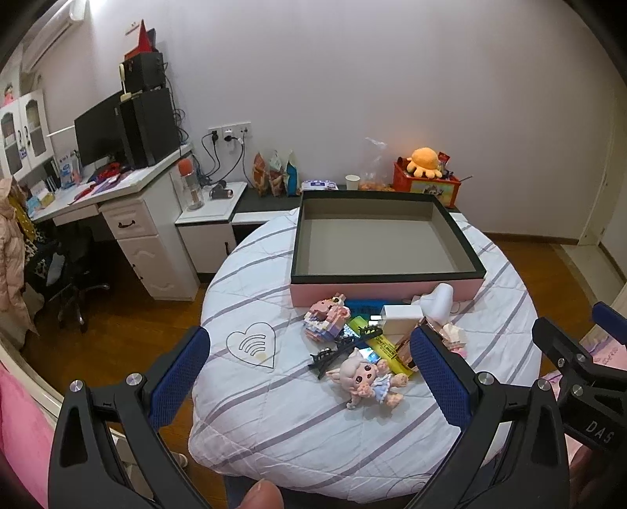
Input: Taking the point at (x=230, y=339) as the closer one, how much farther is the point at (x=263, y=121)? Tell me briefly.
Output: Just about 81.7cm.
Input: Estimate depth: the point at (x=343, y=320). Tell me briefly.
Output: Somewhere near 27.4cm.
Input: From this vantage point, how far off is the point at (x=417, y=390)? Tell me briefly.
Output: About 22.6cm from the camera.
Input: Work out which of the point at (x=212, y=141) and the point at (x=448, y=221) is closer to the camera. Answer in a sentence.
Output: Pretty sure it's the point at (x=448, y=221).
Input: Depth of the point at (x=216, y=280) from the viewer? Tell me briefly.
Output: Roughly 37.7cm from the viewpoint.
